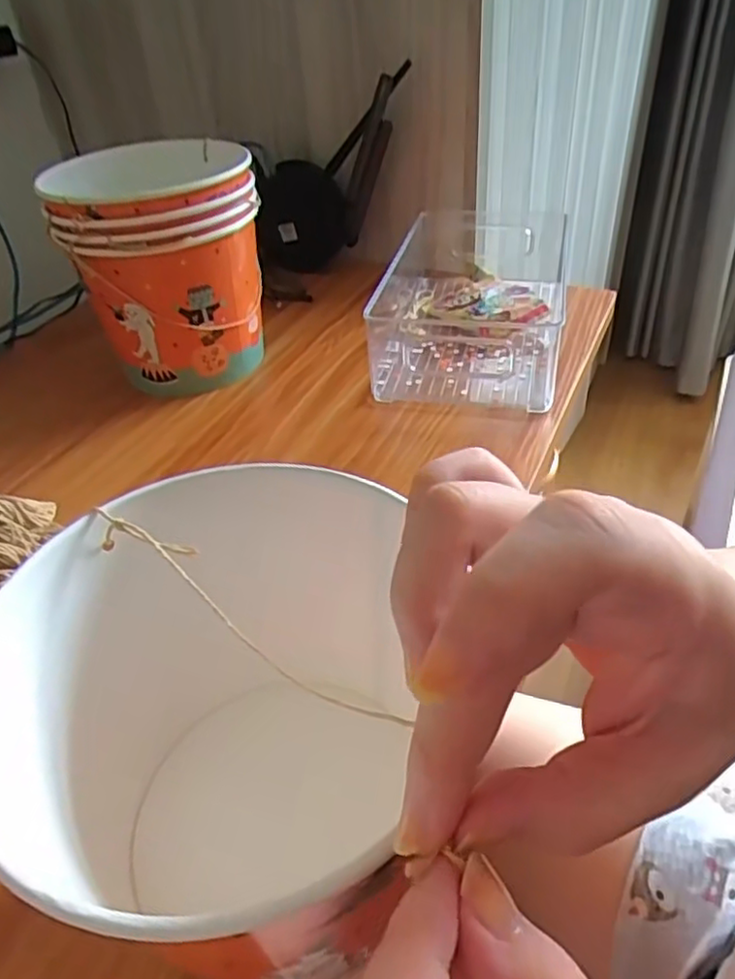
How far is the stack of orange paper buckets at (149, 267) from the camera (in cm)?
58.1
